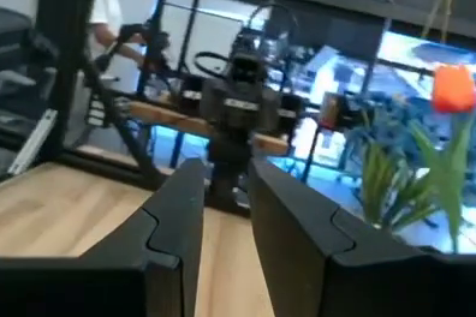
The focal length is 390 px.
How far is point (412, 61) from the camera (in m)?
4.394
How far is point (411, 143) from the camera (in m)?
0.456
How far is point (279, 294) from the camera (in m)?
0.086
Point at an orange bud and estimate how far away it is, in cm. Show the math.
Location: (454, 93)
Opposite edges: (454, 66), (454, 112)
Apparent size = 112 - 66 = 46 px
True size ≈ 4.1 cm
Depth = focal length × true size / apparent size = 390 × 4.1 / 46 = 34.8 cm
